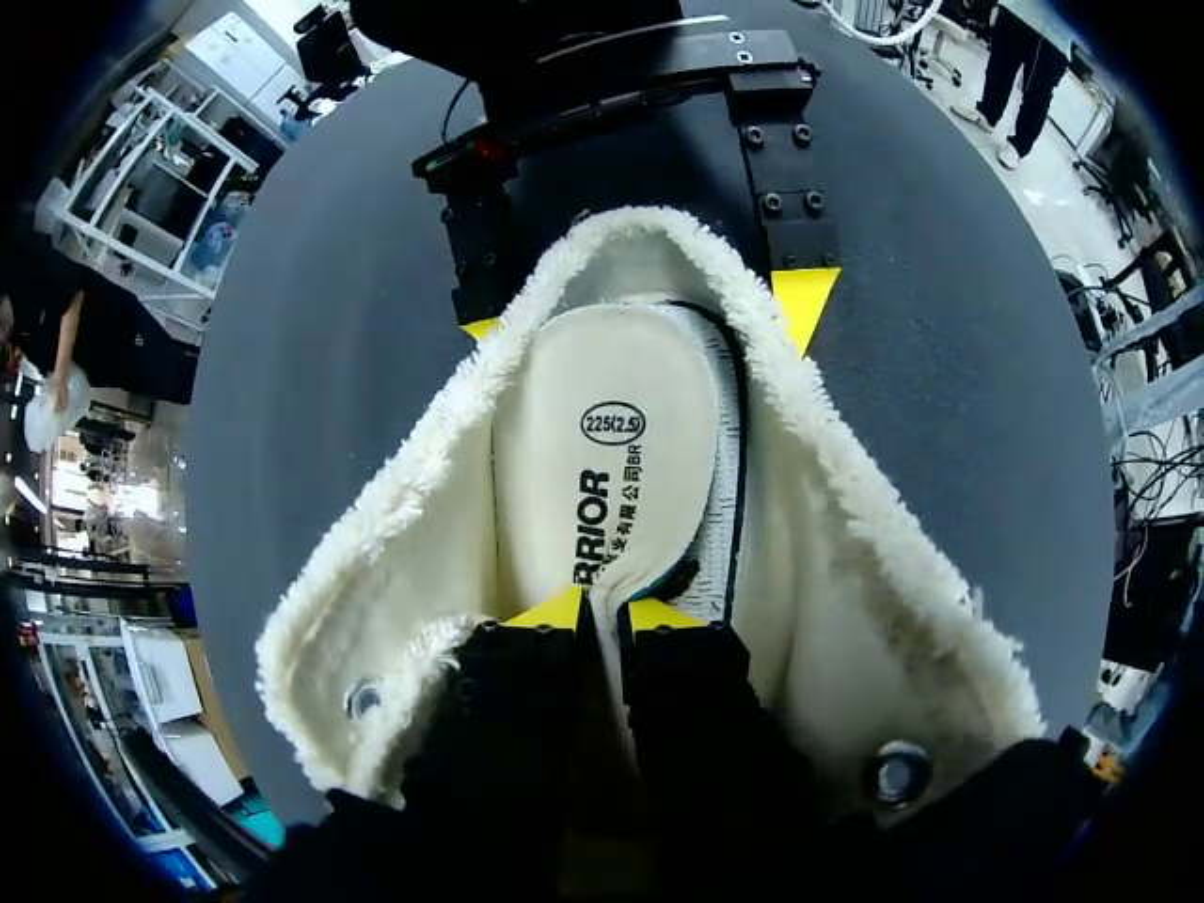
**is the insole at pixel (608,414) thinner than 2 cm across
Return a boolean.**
False

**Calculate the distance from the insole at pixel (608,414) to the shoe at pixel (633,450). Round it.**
Around 1 cm.

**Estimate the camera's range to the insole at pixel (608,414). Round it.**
Around 9 cm.

